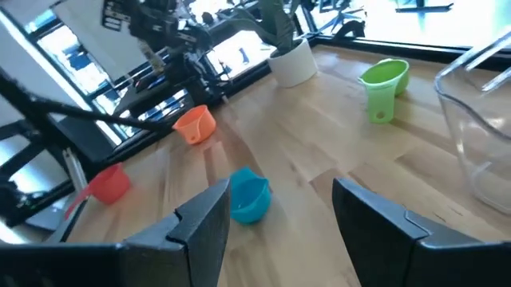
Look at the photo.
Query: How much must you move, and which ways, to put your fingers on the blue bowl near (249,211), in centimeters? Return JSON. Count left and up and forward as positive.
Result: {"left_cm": 2.3, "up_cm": -11.5, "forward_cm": 14.7}
